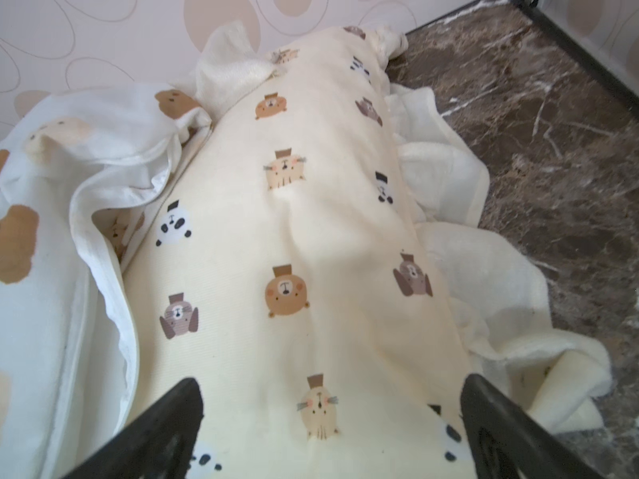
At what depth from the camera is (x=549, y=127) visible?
0.838 feet

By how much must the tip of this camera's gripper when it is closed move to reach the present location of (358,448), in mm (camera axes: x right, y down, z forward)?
(16, 51, 43)

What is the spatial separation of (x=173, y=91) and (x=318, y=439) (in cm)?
25.1

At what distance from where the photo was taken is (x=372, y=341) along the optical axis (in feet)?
0.502

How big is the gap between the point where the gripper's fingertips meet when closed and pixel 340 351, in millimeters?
60

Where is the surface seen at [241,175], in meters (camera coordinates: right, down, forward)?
(-0.056, -0.043, 0.197)

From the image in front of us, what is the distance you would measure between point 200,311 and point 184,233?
0.177ft

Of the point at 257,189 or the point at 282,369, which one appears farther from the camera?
the point at 257,189

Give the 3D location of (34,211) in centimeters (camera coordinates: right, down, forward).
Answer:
(-16.3, -1.5, 16.0)

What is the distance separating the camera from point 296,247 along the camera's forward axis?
174mm

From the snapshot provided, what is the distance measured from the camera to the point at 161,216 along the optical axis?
207 millimetres

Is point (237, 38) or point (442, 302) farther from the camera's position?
point (237, 38)

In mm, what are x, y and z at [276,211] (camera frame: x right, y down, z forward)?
(-28, -17, 181)

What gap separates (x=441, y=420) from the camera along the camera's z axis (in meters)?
0.134

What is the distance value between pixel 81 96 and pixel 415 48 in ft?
1.271

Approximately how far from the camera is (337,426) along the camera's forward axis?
145mm

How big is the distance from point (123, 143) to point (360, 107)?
0.176 meters

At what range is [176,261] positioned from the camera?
19.2cm

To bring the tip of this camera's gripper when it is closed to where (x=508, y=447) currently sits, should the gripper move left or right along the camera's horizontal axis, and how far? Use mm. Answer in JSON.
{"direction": "right", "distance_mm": 46}

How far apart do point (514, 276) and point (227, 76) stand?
0.941 ft

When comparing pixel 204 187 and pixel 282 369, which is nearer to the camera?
pixel 282 369

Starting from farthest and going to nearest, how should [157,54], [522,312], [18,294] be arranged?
1. [157,54]
2. [522,312]
3. [18,294]

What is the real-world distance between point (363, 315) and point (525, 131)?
254 millimetres

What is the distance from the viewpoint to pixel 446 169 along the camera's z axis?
9.78 inches

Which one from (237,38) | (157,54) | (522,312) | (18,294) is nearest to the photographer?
(18,294)

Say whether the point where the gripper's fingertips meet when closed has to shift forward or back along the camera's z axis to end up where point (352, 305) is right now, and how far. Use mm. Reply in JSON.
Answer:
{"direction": "forward", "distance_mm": 66}

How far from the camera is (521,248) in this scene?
8.71 inches
